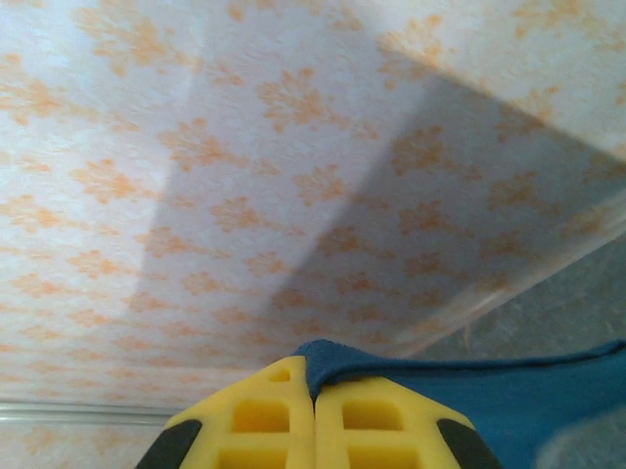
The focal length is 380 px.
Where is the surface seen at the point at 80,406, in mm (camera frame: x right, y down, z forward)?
(-505, 376, 809)

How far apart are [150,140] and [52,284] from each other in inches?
10.91

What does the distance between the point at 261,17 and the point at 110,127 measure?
149 mm

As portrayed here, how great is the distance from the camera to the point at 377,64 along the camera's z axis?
0.274m

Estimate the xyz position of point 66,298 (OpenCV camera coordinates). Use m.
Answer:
(-0.322, 0.086, 0.486)

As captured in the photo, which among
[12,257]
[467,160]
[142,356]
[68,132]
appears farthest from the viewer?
[142,356]

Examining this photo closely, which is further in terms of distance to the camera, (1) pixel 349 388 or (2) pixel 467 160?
(2) pixel 467 160

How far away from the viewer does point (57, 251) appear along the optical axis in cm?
41.1

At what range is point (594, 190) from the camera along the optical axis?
396mm

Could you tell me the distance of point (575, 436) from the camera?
0.426m

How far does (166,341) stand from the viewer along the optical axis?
0.609 metres

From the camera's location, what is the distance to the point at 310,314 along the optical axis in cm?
57.0

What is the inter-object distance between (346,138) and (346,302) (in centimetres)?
29.1

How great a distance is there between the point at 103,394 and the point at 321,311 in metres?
0.538

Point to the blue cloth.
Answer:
(411, 367)

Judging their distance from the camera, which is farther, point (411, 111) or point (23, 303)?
point (23, 303)

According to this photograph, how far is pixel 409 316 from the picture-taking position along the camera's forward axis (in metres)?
0.597

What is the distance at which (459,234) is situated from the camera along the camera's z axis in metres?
0.442
